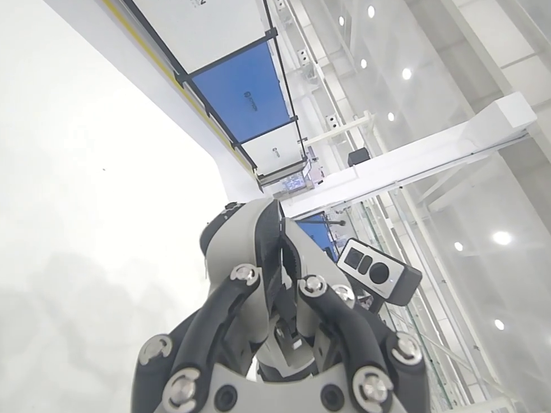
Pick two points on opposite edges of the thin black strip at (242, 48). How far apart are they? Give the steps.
Physical span ≈ 79.9 cm
Edge pixels: (182, 80), (276, 31)
Span in pixels = √((276 - 182)² + (80 - 31)²) = 106 px
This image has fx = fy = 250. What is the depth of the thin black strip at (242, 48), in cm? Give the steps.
Depth = focal length × physical span / span in pixels = 250 × 79.9 / 106 = 188.4 cm
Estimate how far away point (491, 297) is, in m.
3.539
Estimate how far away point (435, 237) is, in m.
4.299
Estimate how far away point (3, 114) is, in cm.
21.4
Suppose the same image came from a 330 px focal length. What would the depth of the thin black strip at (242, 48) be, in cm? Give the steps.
Depth = focal length × physical span / span in pixels = 330 × 79.9 / 106 = 248.7 cm
